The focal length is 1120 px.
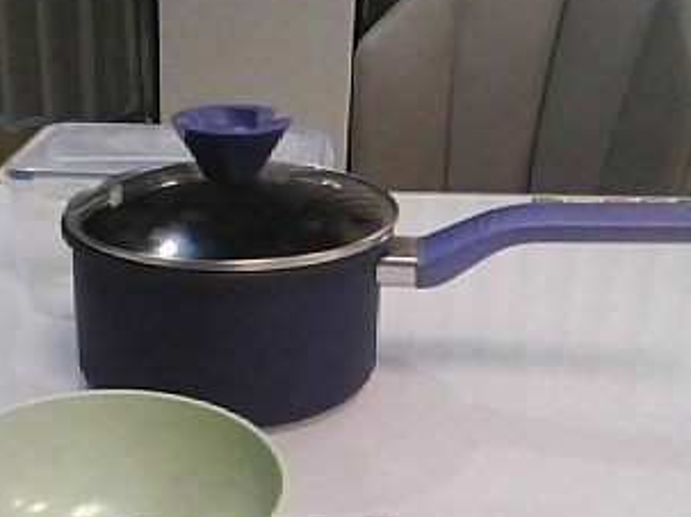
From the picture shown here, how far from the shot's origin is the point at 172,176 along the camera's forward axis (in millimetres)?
607

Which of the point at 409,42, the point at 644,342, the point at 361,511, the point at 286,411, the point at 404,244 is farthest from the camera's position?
the point at 409,42

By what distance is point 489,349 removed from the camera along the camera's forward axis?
65.1cm

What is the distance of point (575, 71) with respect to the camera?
5.316ft

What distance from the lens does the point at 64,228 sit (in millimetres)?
546

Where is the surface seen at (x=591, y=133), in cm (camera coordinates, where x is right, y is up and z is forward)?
(33.4, 17.1, 159.9)

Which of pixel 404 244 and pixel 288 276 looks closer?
pixel 288 276

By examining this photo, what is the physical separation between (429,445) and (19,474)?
0.199m

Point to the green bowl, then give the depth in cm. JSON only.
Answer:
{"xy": [87, 513], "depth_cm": 45.4}

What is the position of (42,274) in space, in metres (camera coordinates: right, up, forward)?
(-0.201, -0.010, 0.731)

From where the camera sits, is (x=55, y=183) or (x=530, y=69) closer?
(x=55, y=183)

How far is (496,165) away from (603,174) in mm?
164

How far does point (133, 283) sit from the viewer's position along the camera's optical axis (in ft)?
1.680

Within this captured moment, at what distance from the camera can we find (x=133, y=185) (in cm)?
59.6

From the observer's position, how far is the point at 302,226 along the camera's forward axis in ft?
1.800

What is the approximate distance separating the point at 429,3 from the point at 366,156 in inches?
9.34

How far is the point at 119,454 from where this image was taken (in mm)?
454

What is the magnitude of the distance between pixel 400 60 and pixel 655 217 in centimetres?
109.3
